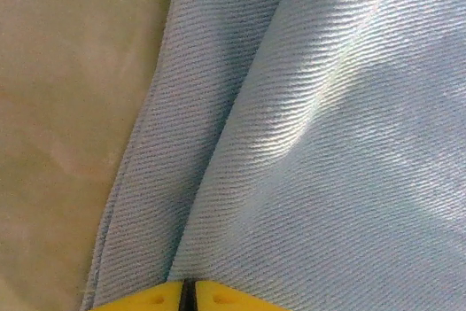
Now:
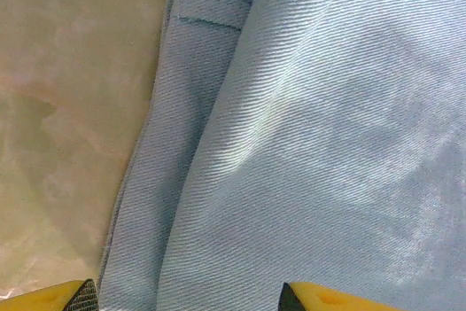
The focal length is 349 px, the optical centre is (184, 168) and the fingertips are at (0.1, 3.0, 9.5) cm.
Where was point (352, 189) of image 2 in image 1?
[445, 197]
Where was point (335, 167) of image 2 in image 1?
[424, 165]
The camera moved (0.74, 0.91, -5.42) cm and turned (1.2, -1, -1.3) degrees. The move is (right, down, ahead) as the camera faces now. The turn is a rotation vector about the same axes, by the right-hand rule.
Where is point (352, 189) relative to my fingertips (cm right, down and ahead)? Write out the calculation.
In image 1: (445, 197)
Lens distortion: small
With the camera's turn undone = (445, 197) rotated by (-1.2, 1, 1.3) degrees = (454, 211)
Disparity in x = 454 - 352 = 102 px
Pixels from centre = 454 - 184 = 270 px
Depth = (focal length · move right - pixels from centre · move ahead) / disparity = (349 · 0.74 - 270 · (-5.42)) / 102 = (258.26 - (-1463.4)) / 102 = 1721.66 / 102 = 16.9 cm
Right of the camera = (x - centre x) · depth / focal length = (352 - 184) · 16.9 / 349 = 8.1 cm
Down from the camera = (y - centre y) · depth / focal length = (189 - 168) · 16.9 / 349 = 1.0 cm
Offset = (right, down, depth) - fingertips = (8.1, 1.0, 16.9) - (0.1, 3.0, 9.5) = (8.0, -2.0, 7.4) cm
Between the fingers? no
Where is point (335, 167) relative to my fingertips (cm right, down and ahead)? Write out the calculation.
In image 1: (424, 165)
Lens distortion: small
With the camera's turn undone = (424, 165) rotated by (-1.2, 1, 1.3) degrees = (433, 178)
Disparity in x = 433 - 335 = 98 px
Pixels from centre = 433 - 184 = 249 px
Depth = (focal length · move right - pixels from centre · move ahead) / disparity = (349 · 0.74 - 249 · (-5.42)) / 98 = (258.26 - (-1349.58)) / 98 = 1607.84 / 98 = 16.4 cm
Right of the camera = (x - centre x) · depth / focal length = (335 - 184) · 16.4 / 349 = 7.1 cm
Down from the camera = (y - centre y) · depth / focal length = (167 - 168) · 16.4 / 349 = 0.0 cm
Offset = (right, down, depth) - fingertips = (7.1, 0.0, 16.4) - (0.1, 3.0, 9.5) = (7.0, -3.0, 6.9) cm
Between the fingers? no
